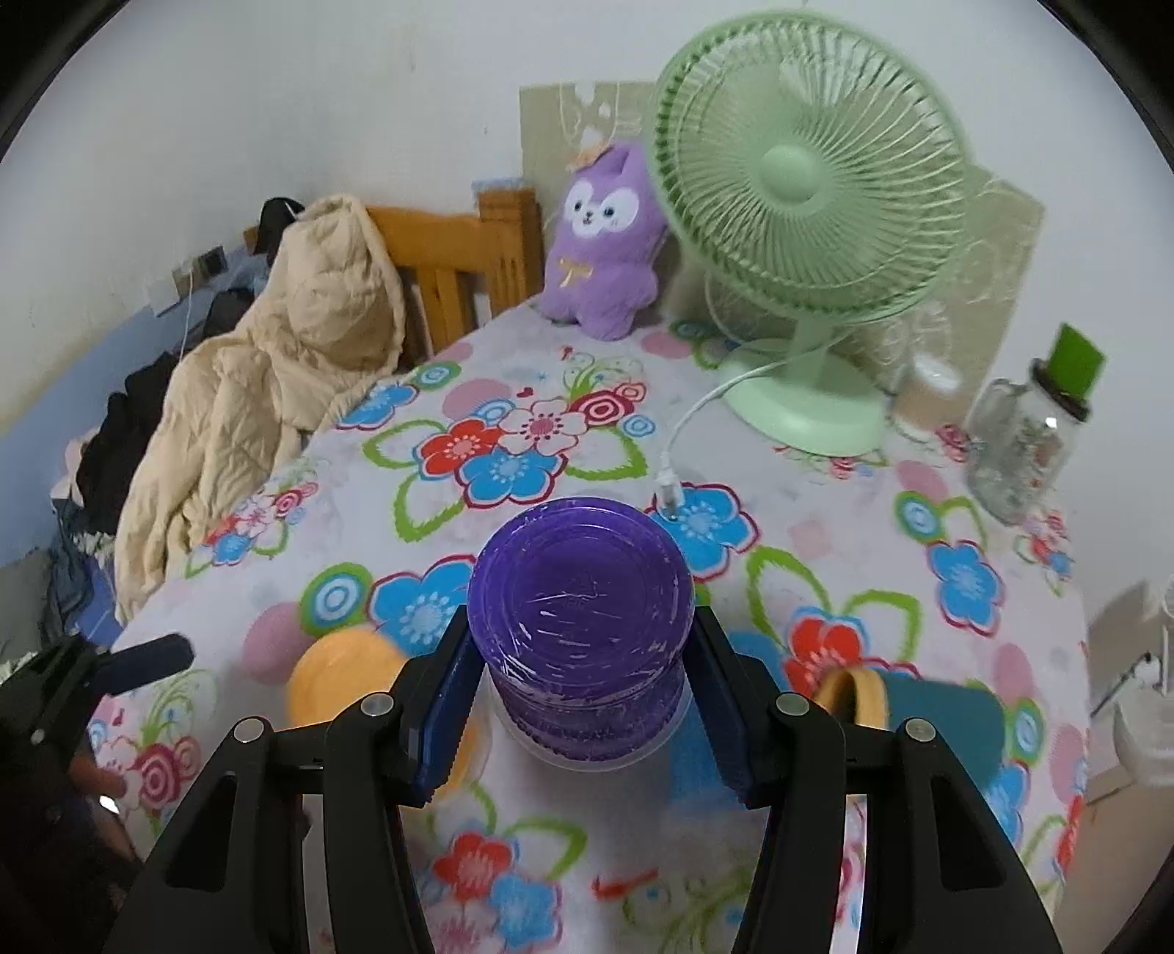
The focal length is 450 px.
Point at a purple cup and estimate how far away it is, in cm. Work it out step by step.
Position in the image: (580, 624)
Edges: (472, 632), (689, 632)
Span in the image = 689 - 472 = 217 px
True span ≈ 4.7 cm
Distance from the camera = focal length · true span / span in the image = 450 · 4.7 / 217 = 9.7 cm
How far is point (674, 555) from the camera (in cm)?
10.2
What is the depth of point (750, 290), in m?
0.276
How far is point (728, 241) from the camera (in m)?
0.244
